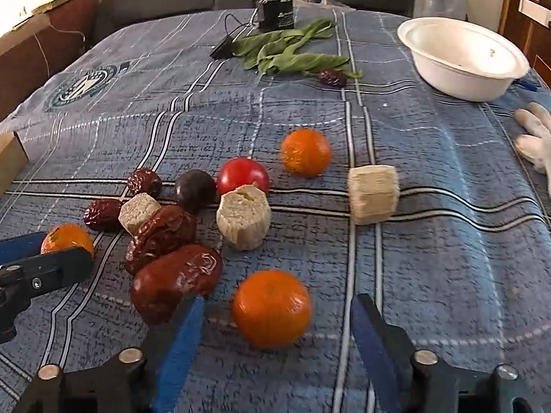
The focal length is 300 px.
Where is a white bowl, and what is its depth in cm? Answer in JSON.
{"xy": [466, 60], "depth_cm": 26.4}
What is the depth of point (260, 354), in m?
0.122
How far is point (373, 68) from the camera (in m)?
0.288
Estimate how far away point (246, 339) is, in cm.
11.8
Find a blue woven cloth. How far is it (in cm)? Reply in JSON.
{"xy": [485, 280], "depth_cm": 13.0}
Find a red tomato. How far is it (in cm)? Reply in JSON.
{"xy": [238, 172], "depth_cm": 16.1}
